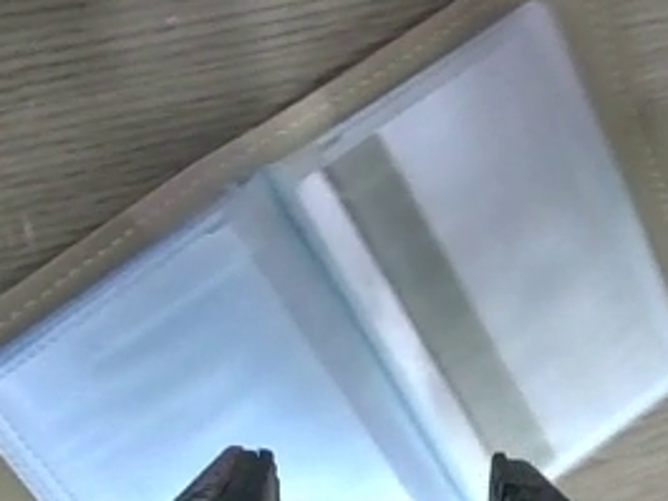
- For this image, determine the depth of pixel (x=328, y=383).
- 19.2 cm
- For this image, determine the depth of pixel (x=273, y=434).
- 19.0 cm
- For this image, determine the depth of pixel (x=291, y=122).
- 18.9 cm
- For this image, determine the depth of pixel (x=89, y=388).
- 17.4 cm
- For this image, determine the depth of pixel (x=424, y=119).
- 18.8 cm
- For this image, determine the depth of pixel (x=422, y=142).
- 18.9 cm
